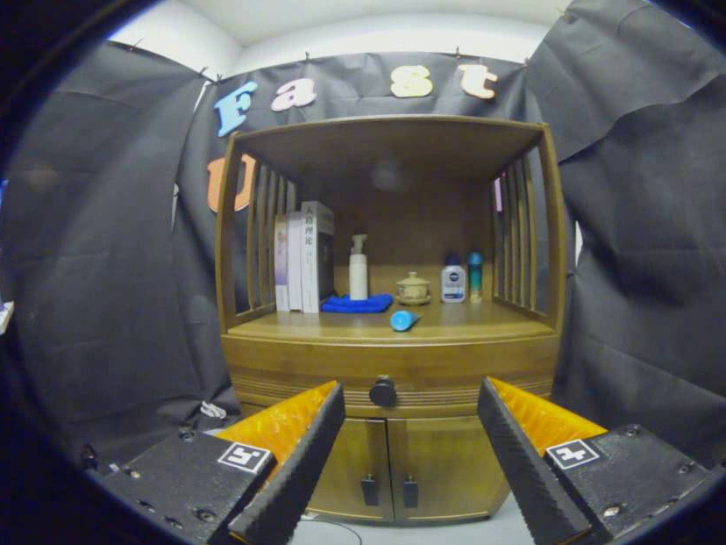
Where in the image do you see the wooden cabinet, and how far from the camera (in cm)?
[390,445], 37.9 cm

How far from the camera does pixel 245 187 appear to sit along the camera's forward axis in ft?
3.460

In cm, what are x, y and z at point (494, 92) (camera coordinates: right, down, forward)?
(56.1, -97.3, 93.8)

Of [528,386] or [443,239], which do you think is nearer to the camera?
[528,386]

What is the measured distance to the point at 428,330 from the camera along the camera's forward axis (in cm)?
43.1

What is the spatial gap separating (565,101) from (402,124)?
0.897 meters

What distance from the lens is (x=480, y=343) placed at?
36.0 centimetres

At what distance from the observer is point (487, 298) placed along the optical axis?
0.690 meters

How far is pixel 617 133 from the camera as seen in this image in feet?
1.533

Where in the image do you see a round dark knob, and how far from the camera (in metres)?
[384,391], 0.348 metres

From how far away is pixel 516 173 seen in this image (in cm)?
48.2

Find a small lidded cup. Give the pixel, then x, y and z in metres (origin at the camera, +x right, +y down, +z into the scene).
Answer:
(412, 290), at (0.115, 0.047, 0.650)

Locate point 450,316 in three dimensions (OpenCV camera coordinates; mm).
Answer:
(168, 99, 526)

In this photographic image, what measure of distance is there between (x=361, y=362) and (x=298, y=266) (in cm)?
30.4

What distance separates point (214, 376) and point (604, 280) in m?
1.668

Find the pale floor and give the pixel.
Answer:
[456,541]

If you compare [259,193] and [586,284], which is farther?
[586,284]

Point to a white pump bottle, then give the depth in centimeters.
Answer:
[358, 270], 70.1 centimeters

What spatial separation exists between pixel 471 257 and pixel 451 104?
2.849ft

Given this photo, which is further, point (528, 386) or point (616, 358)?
point (616, 358)

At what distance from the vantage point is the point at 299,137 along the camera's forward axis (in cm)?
43.4

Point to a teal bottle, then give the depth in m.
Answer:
[475,275], 0.678 m

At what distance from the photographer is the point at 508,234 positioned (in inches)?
21.86
